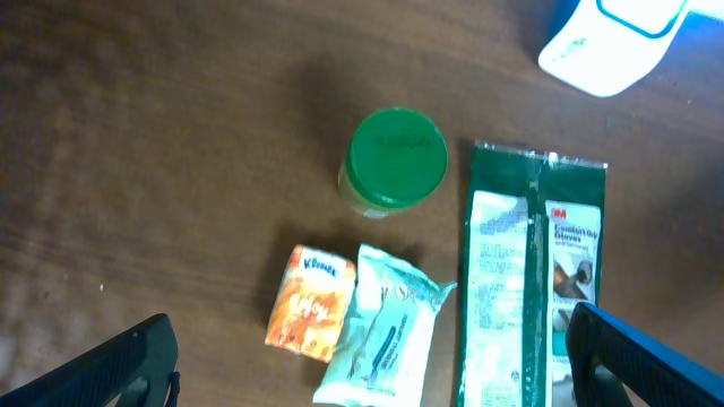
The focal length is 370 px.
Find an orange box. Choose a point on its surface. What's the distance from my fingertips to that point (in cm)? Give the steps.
Where the fingertips would meet: pixel (358, 333), depth ≈ 9.5 cm
Orange box: pixel (318, 283), depth ≈ 27.6 cm
Ahead = object depth - fingertip depth = 27.6 - 9.5 = 18.1 cm
Right of the fingertips ≈ -3.2 cm
Down from the fingertips ≈ 2.6 cm
Straight-line distance = √(ahead² + right² + down²) = √(18.1² + (-3.2)² + 2.6²) = 18.6 cm
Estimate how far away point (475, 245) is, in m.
0.323
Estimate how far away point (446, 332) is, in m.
0.315
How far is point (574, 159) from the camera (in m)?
0.360
